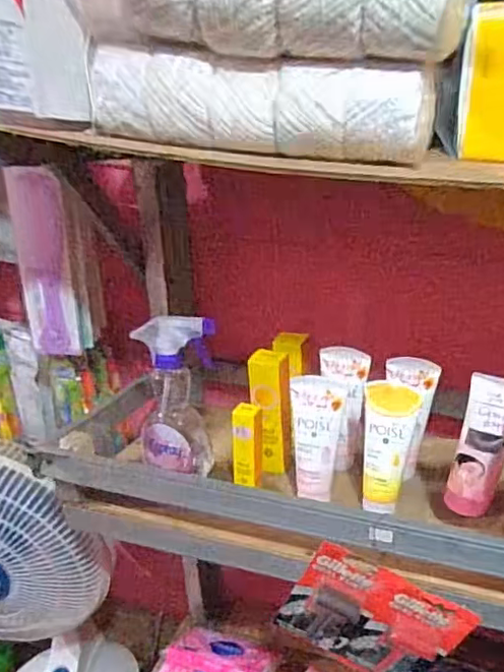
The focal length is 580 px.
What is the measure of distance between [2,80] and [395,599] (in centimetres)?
56.0

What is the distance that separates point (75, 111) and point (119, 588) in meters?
0.896

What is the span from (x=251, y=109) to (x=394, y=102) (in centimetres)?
10.9

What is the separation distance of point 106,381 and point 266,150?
21.34 inches

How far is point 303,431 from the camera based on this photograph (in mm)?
607

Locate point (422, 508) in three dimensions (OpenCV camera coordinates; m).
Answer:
(0.194, 0.200, 0.620)

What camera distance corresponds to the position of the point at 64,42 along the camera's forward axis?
1.806 feet

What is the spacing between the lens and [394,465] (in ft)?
1.910

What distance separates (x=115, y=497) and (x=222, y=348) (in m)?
0.337

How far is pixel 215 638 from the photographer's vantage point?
0.870 m

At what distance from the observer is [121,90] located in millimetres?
531

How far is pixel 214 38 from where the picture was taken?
1.595 ft

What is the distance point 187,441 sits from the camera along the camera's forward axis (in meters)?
0.661

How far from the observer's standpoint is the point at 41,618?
0.829m

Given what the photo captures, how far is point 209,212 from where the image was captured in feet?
2.790

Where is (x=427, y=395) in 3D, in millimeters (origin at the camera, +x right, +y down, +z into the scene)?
(199, 74, 640)

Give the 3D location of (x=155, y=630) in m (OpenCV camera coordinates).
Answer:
(-0.204, 0.628, 1.138)
